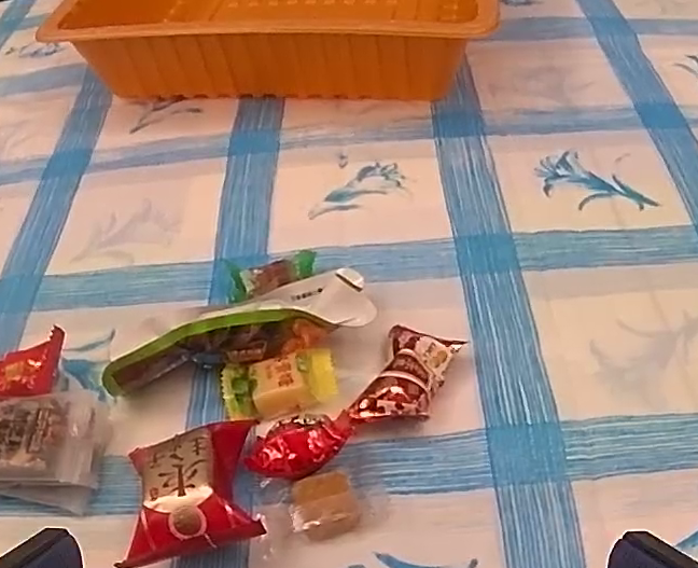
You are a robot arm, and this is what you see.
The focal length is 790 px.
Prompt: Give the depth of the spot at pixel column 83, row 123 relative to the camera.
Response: 0.490 m

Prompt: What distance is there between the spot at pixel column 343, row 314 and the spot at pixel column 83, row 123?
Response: 0.265 m

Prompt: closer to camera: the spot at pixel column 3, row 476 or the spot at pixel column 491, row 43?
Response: the spot at pixel column 3, row 476

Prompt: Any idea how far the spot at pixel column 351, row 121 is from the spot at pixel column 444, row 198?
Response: 0.089 m

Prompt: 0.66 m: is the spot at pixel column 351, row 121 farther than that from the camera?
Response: no

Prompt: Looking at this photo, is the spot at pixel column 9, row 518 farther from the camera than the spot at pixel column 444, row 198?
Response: no

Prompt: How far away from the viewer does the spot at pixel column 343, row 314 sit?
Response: 0.319 m

